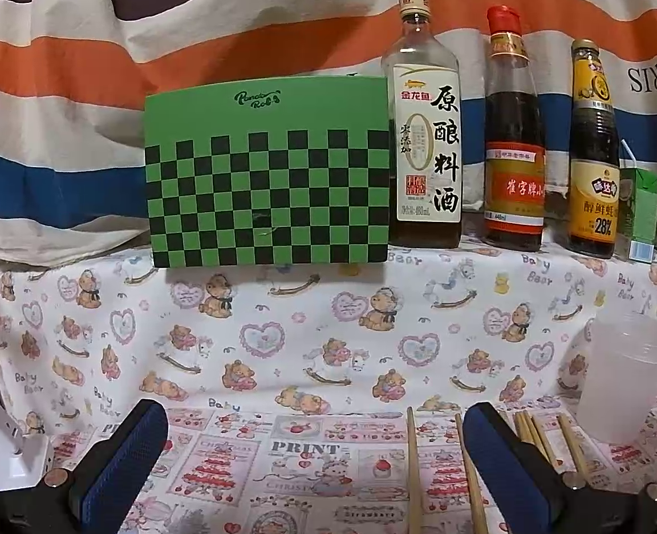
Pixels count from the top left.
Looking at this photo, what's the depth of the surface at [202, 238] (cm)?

23.8 centimeters

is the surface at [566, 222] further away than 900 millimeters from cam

no

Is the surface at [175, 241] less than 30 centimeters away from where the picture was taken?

yes

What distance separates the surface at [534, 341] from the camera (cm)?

28.9 centimeters

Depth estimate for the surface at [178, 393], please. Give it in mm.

289 millimeters

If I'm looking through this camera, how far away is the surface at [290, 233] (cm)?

24.0 centimeters

